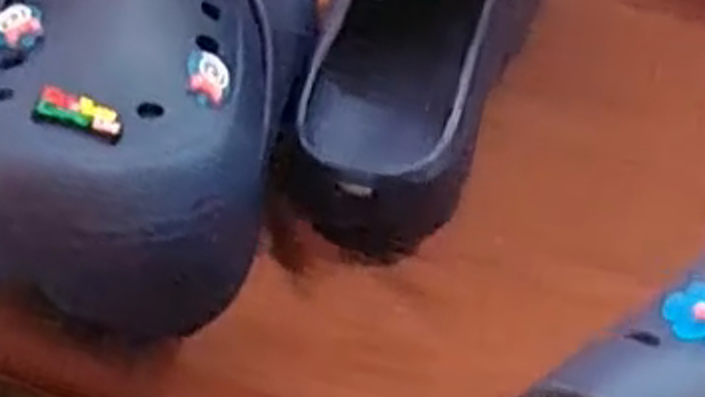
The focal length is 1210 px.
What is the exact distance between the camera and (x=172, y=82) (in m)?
0.431

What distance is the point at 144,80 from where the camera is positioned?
16.75 inches

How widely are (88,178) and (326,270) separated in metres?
0.140

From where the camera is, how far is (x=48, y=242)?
420 mm

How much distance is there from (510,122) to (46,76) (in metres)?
0.258

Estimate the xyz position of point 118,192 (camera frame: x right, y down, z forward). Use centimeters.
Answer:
(-7.8, -0.2, 40.7)

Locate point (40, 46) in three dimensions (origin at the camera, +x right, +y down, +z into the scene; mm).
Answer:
(-109, -53, 429)

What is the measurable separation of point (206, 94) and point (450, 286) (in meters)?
0.145

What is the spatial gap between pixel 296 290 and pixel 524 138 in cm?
15.3

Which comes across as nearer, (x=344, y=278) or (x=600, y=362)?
(x=600, y=362)

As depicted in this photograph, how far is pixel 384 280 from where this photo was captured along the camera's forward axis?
51.5 centimetres

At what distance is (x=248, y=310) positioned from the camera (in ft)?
1.636

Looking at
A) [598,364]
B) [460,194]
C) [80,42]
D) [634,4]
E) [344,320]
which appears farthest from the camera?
[634,4]

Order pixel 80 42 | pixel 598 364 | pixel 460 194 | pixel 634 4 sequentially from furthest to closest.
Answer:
pixel 634 4, pixel 460 194, pixel 80 42, pixel 598 364

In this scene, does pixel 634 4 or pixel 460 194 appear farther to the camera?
pixel 634 4

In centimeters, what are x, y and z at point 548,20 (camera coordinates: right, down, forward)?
(10.7, -9.7, 65.5)

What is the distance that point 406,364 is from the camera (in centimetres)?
50.0

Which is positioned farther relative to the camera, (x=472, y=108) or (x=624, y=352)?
(x=472, y=108)

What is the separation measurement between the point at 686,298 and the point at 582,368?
46 millimetres

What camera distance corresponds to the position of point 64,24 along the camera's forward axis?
43.7 cm

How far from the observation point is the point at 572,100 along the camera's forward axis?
0.611m

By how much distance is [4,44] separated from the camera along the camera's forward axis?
16.84 inches

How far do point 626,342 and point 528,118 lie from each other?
0.231 metres
